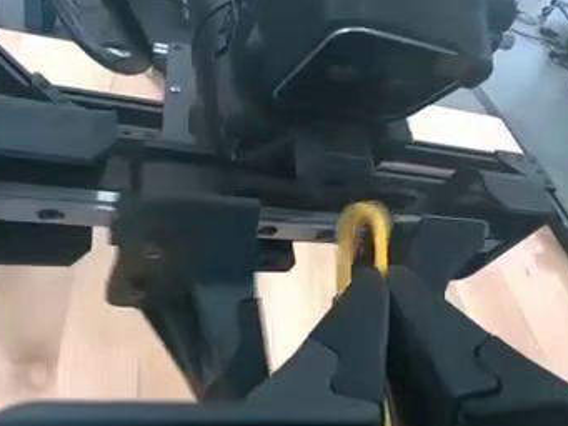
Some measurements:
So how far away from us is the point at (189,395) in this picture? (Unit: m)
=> 0.345 metres
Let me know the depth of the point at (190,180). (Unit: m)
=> 0.141 metres
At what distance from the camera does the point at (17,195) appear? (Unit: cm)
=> 13.5 centimetres
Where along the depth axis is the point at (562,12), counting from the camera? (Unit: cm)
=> 378.9 centimetres
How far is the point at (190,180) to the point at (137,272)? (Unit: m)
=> 0.030 metres
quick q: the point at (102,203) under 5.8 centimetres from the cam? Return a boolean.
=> False
